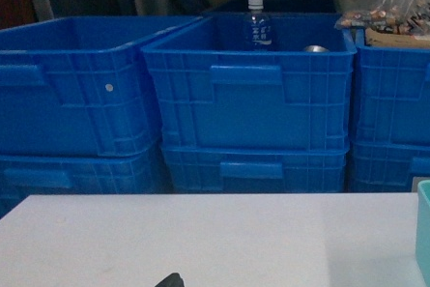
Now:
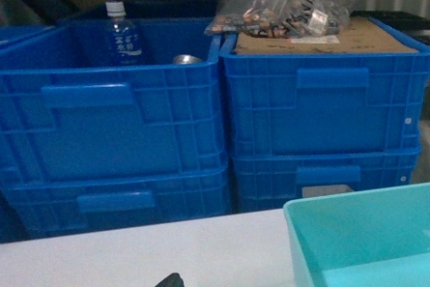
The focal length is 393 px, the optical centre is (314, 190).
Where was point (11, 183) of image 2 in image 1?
[171, 144]
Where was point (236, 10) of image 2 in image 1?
[365, 6]
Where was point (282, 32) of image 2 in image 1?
[407, 29]
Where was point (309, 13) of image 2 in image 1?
out of view
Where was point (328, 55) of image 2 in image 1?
out of view
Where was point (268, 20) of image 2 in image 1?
[394, 17]
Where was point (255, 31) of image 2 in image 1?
[381, 27]
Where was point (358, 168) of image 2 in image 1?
out of view
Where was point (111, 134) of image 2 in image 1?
[256, 110]
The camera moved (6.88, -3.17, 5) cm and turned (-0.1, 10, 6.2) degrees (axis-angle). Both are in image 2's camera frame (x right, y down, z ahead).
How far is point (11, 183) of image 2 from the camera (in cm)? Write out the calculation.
Same point in image 1: (171, 144)
Lens distortion: small
With the camera's turn undone = (171, 144) rotated by (0.1, -10, -6.2) degrees = (83, 160)
Disparity in x = 83 - 11 = 72 px
Pixels from centre = 83 - 314 = -231 px
Depth = (focal length · move right - pixels from centre · move ahead) / disparity = (393 · 6.88 - (-231) · 5) / 72 = (2703.84 - (-1155)) / 72 = 3858.84 / 72 = 53.6 cm
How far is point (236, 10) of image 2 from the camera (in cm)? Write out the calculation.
Same point in image 1: (365, 6)
Lens distortion: small
With the camera's turn undone = (365, 6) rotated by (0.1, -10, -6.2) degrees = (276, 5)
Disparity in x = 276 - 236 = 40 px
Pixels from centre = 276 - 314 = -38 px
Depth = (focal length · move right - pixels from centre · move ahead) / disparity = (393 · 6.88 - (-38) · 5) / 40 = (2703.84 - (-190)) / 40 = 2893.84 / 40 = 72.3 cm
